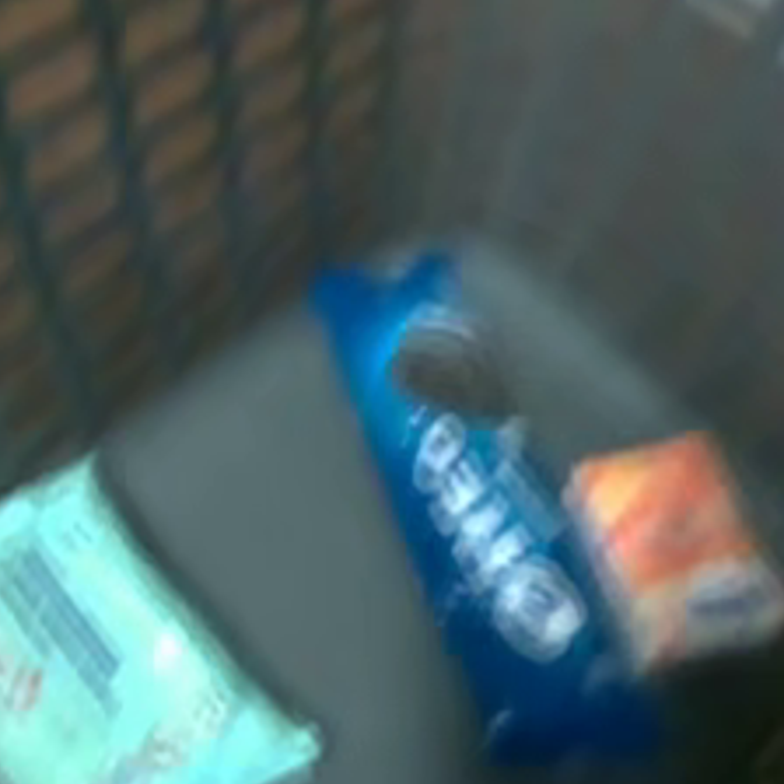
Question: Jaw opening for the blue biscuit packet (centimeters)? No need to be exact. Write numbers in words.
Answer: five centimetres

Question: Depth estimate for the blue biscuit packet, please. Answer in centimeters. No need to be exact. Write numbers in words.
Answer: thirty-five centimetres

Question: Length of the blue biscuit packet (longest side) (centimeters)? No need to be exact. Write numbers in words.
Answer: eighteen centimetres

